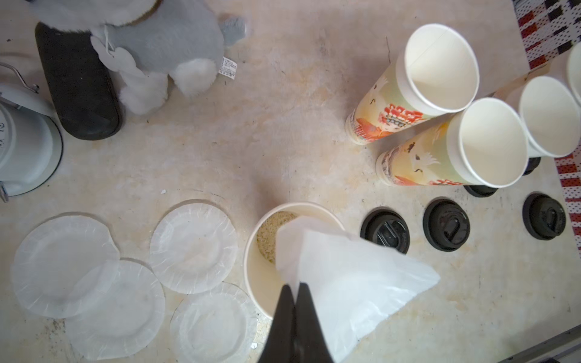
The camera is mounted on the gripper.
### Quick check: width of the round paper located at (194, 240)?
0.121 m.

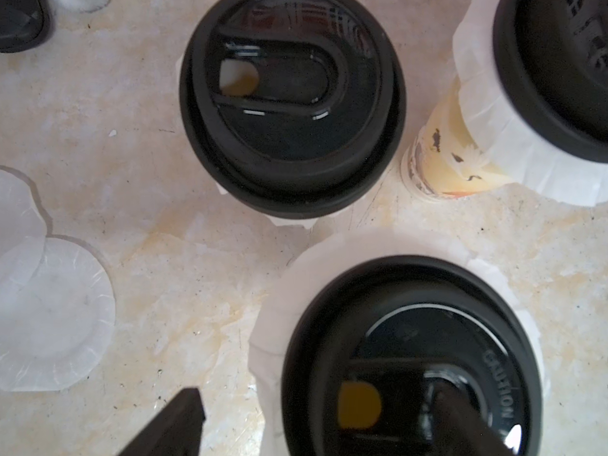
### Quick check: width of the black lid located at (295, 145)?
0.081 m.

